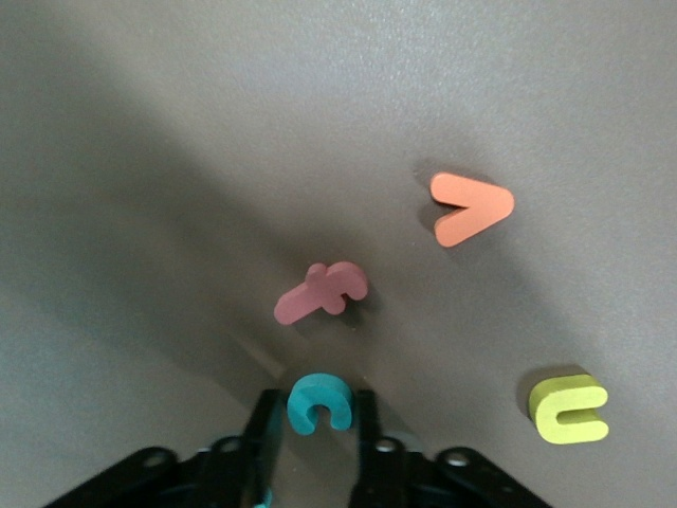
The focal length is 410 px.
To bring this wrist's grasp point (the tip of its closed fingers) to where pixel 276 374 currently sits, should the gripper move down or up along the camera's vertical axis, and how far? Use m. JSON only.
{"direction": "up", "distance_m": 0.019}

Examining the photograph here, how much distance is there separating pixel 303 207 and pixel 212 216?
3.1 cm

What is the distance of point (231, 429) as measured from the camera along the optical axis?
165mm

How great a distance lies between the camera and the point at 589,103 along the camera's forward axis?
0.383 ft

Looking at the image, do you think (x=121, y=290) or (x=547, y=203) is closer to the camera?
(x=547, y=203)

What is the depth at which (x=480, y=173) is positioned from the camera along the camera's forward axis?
126 mm

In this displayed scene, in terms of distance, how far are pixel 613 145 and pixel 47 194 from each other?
18.4 centimetres

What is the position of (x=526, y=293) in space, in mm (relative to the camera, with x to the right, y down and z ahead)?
(61, 12, 136)

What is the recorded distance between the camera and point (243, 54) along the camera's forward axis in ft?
0.400

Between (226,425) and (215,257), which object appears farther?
(226,425)

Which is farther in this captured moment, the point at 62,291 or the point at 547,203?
the point at 62,291

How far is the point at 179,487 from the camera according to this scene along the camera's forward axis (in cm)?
10.7

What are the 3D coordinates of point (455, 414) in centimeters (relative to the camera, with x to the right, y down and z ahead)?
(4.2, 5.8, 15.3)

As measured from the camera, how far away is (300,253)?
0.139m

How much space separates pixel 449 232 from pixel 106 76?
11.8 cm

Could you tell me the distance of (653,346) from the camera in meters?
0.137

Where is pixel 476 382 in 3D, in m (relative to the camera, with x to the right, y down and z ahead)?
(0.049, 0.045, 0.148)

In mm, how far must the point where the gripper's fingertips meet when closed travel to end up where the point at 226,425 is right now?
36

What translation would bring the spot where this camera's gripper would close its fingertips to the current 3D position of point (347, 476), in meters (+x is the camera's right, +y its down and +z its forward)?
(0.013, 0.027, 0.002)

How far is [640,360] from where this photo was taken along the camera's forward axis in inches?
5.47

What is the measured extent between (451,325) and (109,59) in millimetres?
140

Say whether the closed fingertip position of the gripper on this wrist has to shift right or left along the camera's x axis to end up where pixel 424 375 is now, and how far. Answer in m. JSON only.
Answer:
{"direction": "right", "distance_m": 0.040}

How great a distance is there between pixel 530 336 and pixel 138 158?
5.72 inches

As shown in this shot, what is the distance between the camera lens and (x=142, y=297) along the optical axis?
151mm

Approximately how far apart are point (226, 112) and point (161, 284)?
0.215ft
